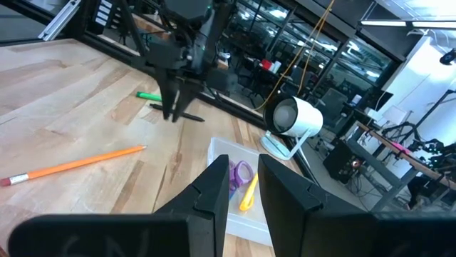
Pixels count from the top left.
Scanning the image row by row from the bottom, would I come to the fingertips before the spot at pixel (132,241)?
no
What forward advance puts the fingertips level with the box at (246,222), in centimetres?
14.5
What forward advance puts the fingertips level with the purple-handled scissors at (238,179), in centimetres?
26.9
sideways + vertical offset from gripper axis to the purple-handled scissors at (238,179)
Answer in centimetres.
right: 0.9, down: 18.1
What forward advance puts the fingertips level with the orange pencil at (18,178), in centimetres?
10.6
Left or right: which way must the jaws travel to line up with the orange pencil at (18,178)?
left
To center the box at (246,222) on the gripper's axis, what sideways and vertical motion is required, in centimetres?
right: 1.4, down: 16.7
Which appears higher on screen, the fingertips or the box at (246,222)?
the fingertips
